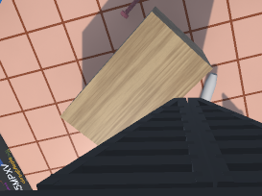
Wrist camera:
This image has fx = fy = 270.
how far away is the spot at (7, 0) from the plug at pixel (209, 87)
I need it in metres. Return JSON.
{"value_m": 0.147}
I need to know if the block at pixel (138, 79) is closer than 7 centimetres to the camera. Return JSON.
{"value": false}
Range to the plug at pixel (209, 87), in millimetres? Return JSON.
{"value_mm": 178}
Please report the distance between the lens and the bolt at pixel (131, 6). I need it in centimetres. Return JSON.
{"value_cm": 16.7}
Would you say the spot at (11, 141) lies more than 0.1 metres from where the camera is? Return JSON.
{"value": true}
